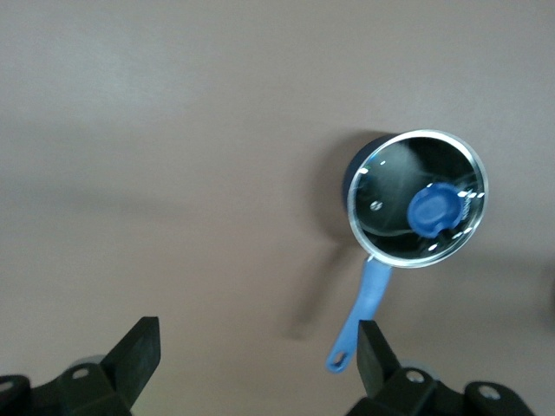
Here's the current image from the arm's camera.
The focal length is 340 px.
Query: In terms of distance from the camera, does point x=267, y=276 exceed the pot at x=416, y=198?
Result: yes
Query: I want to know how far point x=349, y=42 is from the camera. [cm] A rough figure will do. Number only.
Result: 45
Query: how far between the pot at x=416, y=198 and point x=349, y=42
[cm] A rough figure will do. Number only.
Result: 23
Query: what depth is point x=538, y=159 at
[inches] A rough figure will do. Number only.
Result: 19
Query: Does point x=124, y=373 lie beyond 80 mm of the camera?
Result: yes
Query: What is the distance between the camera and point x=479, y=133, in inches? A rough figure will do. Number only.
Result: 19
